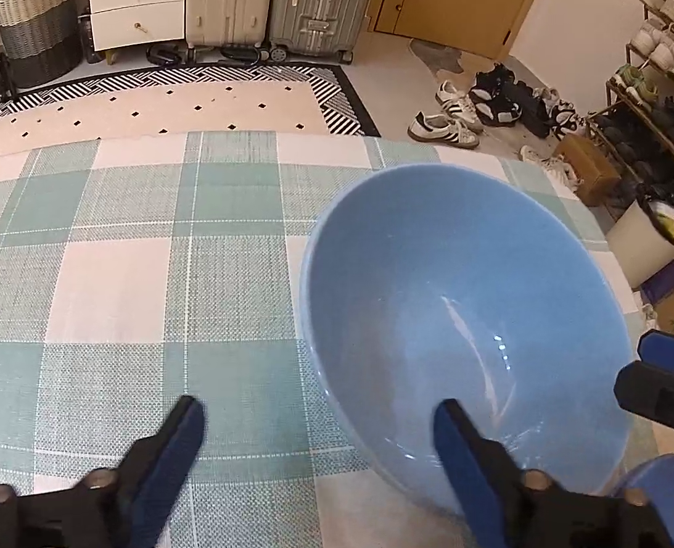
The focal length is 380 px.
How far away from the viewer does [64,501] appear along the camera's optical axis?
55 mm

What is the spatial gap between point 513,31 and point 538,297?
292.7 centimetres

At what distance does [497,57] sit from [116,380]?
3123 mm

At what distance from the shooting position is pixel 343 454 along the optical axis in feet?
0.729

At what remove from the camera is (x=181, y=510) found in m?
0.178

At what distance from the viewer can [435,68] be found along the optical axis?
1976 millimetres

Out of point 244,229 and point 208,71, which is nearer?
point 244,229

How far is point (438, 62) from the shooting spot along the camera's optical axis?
2.064 m

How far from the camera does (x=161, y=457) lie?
0.079 metres

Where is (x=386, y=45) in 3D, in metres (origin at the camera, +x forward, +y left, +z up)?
(2.025, -0.318, 1.420)

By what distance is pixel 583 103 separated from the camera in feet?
6.004

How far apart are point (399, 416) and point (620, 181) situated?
6.423 feet

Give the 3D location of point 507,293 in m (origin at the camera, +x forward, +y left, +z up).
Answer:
(0.258, -0.126, -0.013)

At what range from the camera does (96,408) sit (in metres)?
0.196

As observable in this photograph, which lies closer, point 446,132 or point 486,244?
point 486,244

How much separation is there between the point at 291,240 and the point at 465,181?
0.478 ft

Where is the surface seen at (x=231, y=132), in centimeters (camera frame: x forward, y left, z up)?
(36.8, 10.9, 15.0)

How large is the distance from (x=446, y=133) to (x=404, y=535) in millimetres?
1490

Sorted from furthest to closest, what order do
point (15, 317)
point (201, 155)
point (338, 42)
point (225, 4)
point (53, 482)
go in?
point (338, 42)
point (225, 4)
point (201, 155)
point (15, 317)
point (53, 482)

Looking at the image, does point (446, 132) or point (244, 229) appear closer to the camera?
point (244, 229)

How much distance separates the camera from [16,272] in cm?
22.8

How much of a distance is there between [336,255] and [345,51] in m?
1.834

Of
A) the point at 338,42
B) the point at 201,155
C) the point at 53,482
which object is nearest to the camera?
the point at 53,482
